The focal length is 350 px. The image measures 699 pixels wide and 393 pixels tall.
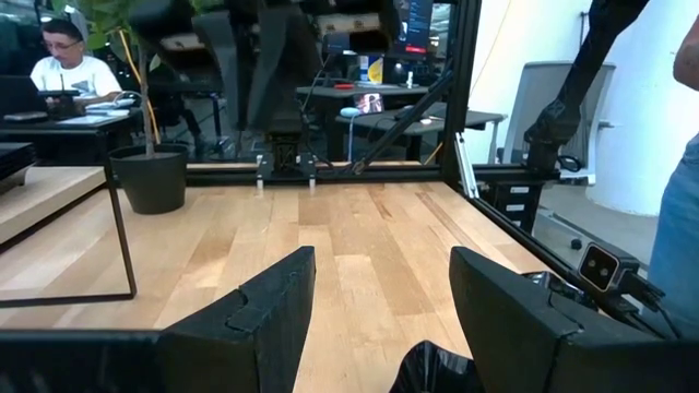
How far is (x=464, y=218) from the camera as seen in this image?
620mm

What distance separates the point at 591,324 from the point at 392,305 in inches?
13.33

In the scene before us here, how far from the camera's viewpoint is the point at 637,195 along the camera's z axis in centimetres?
247.4

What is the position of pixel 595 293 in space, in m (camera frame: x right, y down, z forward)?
(0.274, 0.104, 0.394)

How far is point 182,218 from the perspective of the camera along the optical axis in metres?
0.58

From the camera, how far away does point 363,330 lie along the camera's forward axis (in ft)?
1.15

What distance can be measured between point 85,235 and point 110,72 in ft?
7.96

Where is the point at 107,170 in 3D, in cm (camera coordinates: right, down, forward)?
(-22.8, -2.8, 32.6)

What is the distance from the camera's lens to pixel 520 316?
6.9 centimetres

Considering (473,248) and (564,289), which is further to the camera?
(473,248)

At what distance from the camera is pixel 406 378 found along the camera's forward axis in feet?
0.86

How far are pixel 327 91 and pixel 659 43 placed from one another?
229.6 centimetres

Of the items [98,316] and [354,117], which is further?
[354,117]

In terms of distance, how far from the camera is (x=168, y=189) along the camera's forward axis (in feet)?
1.94

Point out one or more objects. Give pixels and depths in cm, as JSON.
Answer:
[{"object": "person", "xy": [71, 71], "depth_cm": 222.1}]

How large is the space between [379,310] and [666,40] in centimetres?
290.2

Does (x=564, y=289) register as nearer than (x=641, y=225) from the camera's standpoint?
Yes

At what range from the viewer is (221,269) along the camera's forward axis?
44.4cm
